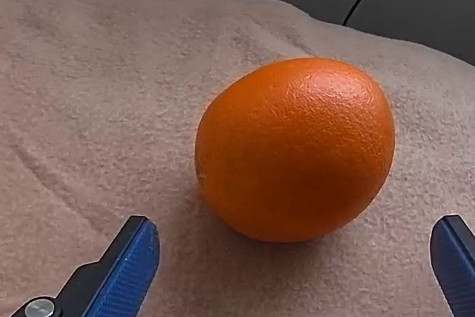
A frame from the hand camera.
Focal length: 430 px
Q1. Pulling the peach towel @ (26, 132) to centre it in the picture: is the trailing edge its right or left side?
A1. left

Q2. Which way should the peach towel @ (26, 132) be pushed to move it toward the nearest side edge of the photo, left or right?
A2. left

